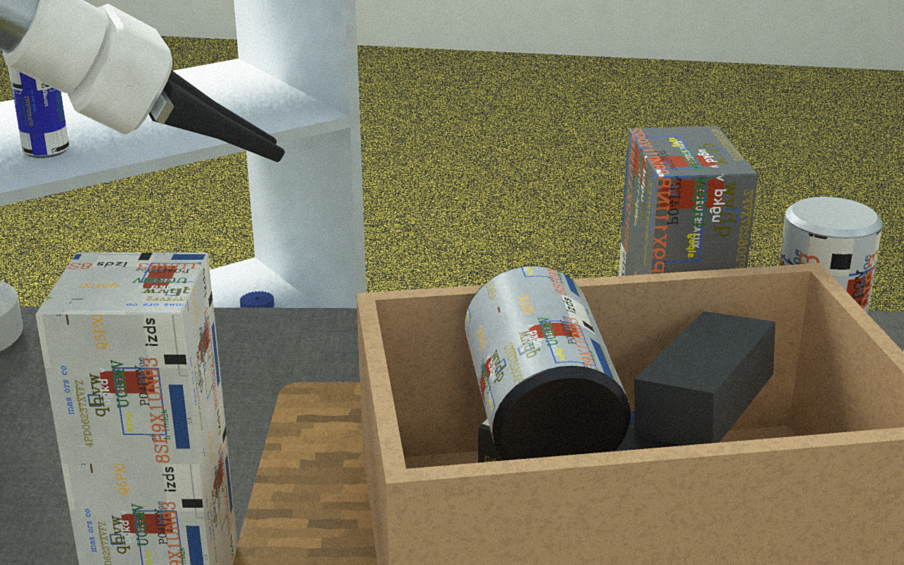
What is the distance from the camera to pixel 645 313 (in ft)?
2.571

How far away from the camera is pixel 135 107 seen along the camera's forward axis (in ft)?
2.288

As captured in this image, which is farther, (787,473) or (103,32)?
(103,32)

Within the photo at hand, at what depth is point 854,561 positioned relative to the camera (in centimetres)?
64.7

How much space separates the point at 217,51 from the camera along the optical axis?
4152 mm

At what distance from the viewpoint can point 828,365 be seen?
769 mm

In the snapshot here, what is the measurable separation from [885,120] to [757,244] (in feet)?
3.295

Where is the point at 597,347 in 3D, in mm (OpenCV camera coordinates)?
(78, 35, 660)

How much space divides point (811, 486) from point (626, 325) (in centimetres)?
19.4

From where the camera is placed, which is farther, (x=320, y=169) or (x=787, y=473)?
(x=320, y=169)

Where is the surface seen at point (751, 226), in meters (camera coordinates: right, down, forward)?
(0.199, -0.037, 0.818)

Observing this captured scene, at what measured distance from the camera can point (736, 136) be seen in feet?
11.111

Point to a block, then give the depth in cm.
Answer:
(704, 379), 67.5 cm

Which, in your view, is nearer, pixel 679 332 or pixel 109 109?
pixel 109 109

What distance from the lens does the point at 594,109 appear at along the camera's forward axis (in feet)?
11.811

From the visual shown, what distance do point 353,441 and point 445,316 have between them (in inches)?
4.89

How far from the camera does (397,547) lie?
0.601 metres

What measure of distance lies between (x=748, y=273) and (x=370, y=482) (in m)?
0.272
